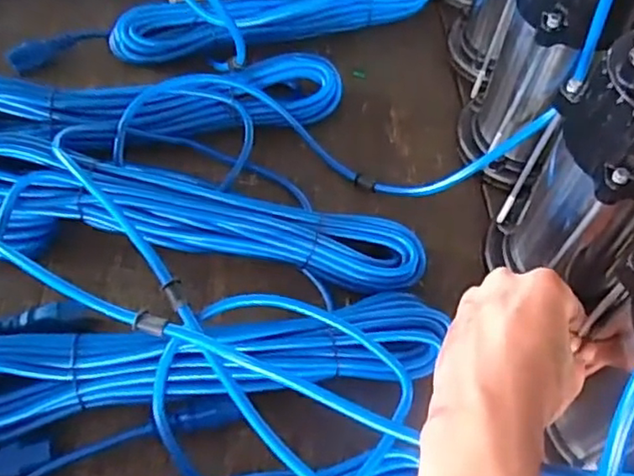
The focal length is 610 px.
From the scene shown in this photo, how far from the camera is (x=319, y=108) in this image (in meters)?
0.581

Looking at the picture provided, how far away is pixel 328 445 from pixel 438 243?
19.7cm

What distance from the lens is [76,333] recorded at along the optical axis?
0.461 metres

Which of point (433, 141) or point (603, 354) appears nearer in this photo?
point (603, 354)

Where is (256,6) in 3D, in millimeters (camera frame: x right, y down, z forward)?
(-62, -240, 631)

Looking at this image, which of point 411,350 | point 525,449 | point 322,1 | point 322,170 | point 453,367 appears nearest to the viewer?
point 525,449

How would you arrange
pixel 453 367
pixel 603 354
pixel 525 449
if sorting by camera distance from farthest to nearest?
pixel 603 354 > pixel 453 367 > pixel 525 449

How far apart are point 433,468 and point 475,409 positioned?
0.034m

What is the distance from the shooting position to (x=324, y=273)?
1.614ft

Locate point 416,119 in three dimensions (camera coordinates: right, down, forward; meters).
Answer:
(0.101, -0.120, 0.608)

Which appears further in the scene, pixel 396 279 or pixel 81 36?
pixel 81 36

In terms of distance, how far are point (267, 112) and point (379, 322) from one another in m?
0.234

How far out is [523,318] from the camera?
320 millimetres

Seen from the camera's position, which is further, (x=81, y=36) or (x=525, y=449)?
(x=81, y=36)

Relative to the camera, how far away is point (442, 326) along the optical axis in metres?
0.450

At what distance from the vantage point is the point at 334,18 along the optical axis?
0.653 metres

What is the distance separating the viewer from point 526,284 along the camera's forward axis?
33.5 centimetres

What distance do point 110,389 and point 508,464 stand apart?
27.9 centimetres

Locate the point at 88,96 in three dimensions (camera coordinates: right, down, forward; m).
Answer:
(-0.201, -0.126, 0.555)

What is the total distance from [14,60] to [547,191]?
52.7cm

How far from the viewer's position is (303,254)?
489 millimetres

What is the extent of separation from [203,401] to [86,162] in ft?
0.658

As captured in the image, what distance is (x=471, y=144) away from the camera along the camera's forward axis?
56.4cm
